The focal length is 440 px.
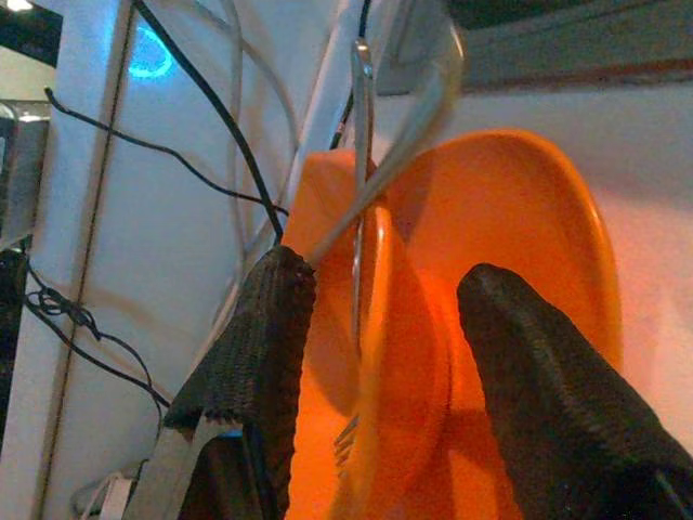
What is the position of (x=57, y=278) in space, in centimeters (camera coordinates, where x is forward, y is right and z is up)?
(39.7, -26.3, -1.0)

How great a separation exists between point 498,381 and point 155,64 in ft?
1.254

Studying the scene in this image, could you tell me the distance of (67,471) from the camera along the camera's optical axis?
486 millimetres

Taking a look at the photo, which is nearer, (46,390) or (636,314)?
(636,314)

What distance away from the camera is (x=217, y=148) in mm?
391

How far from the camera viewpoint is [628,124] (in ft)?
0.416

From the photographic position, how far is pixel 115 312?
16.85 inches

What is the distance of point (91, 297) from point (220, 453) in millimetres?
426

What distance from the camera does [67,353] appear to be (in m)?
0.426

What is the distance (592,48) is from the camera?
0.481 ft

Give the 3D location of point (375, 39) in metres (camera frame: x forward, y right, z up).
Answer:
(0.379, 0.023, 0.198)

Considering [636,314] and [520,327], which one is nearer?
[520,327]

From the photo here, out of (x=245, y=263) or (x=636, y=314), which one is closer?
(x=636, y=314)

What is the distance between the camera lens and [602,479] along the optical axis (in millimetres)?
57

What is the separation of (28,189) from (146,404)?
0.803 feet

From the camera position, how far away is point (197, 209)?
407 mm

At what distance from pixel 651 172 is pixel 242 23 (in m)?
0.354

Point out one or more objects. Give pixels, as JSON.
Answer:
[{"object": "cutlery", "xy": [363, 207]}]
